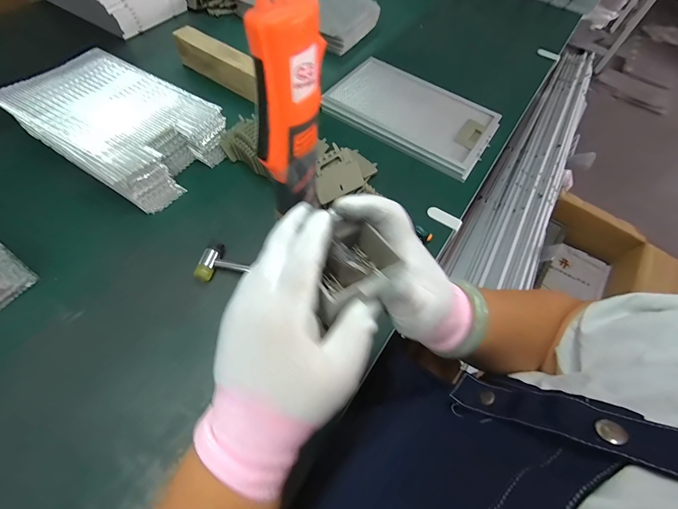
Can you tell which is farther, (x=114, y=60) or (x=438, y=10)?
(x=438, y=10)

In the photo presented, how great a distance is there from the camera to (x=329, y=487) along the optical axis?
299mm

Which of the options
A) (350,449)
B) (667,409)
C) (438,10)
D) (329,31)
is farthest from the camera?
(438,10)

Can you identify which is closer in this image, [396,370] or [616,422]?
[616,422]

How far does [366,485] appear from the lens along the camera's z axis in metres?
0.308

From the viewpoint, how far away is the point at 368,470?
31.7cm

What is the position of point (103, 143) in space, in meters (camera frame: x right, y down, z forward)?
(-0.370, -0.175, 0.489)

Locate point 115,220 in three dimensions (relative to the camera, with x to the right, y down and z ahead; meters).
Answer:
(-0.357, -0.055, 0.496)

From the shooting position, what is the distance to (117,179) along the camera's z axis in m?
0.454

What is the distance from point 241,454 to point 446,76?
1.585m

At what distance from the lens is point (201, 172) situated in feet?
1.858

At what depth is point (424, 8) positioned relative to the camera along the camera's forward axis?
45.52 inches

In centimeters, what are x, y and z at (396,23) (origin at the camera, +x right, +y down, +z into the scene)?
(22.8, -92.0, 123.9)

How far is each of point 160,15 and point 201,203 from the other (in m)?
0.599

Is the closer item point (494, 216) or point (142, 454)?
point (142, 454)

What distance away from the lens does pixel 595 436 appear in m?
0.178

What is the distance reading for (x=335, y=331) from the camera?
189 mm

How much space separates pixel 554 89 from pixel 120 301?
1210 millimetres

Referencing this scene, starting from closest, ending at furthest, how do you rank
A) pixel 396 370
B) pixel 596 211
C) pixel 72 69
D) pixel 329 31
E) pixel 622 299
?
pixel 622 299, pixel 396 370, pixel 72 69, pixel 329 31, pixel 596 211

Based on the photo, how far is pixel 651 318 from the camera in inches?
8.84

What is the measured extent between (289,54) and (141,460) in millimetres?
435

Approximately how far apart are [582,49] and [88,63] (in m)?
2.679

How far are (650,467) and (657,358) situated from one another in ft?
0.253
